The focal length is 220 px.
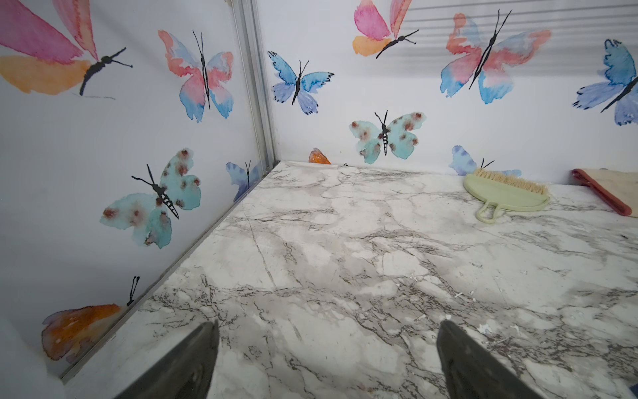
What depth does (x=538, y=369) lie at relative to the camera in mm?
181

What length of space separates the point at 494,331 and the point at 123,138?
445 millimetres

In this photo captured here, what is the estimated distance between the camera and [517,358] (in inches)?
7.40

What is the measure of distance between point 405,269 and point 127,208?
352 millimetres

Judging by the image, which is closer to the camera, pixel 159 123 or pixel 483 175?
pixel 159 123

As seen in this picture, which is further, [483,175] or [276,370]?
[483,175]

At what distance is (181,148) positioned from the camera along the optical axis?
34.9 cm

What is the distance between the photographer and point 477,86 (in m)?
0.396

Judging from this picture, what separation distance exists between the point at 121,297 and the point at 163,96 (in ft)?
0.844

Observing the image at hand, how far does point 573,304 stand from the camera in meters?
0.225

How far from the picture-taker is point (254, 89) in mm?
488

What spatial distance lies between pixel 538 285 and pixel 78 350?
0.511 m

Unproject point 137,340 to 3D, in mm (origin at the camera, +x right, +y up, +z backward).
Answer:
(-172, -121, -209)

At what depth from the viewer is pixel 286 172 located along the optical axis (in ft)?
1.554

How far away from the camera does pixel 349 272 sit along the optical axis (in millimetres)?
263

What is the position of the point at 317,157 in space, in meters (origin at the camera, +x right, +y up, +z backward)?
(-0.009, 0.102, -0.547)

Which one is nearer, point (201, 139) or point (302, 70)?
point (201, 139)
